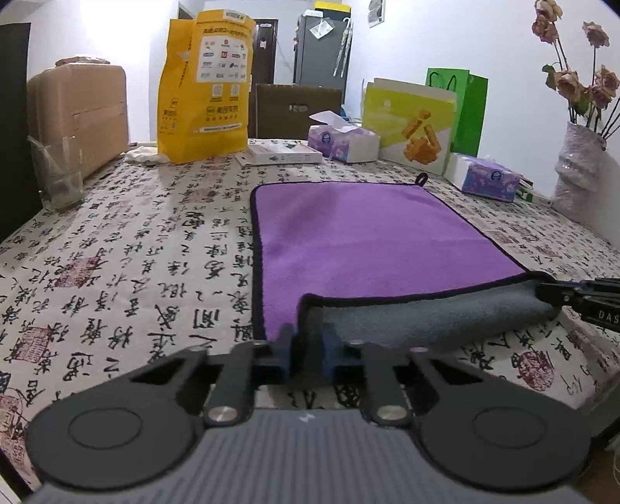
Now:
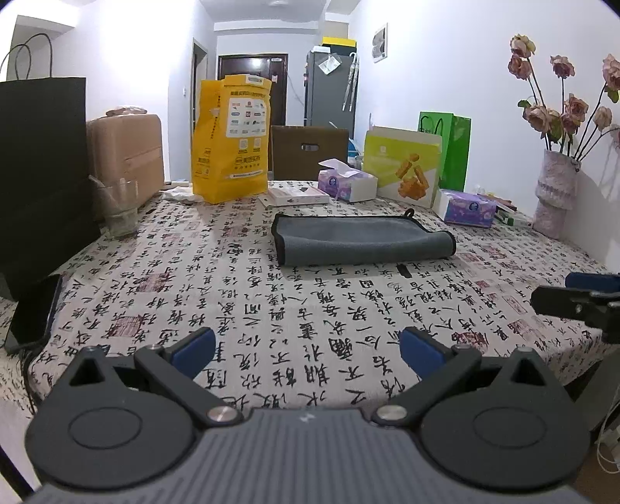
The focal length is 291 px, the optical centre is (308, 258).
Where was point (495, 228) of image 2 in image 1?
[516, 204]
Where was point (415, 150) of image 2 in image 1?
[426, 106]
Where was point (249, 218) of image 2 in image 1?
[220, 179]
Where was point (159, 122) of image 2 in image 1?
[123, 74]
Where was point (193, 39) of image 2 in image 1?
[179, 4]
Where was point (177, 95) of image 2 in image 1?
[160, 59]
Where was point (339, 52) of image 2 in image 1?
[332, 17]
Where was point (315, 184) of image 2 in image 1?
[304, 143]
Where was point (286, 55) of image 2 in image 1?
[276, 21]
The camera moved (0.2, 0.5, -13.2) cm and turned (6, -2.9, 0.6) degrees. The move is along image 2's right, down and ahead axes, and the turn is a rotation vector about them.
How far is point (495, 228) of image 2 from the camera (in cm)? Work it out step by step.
Same point in image 1: (516, 204)
Lens distortion: too large to triangulate
Depth by eye ≈ 61.9 cm
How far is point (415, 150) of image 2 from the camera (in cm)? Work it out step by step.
Same point in image 1: (426, 106)
Lens distortion: too large to triangulate
Depth by eye ≈ 68.3 cm
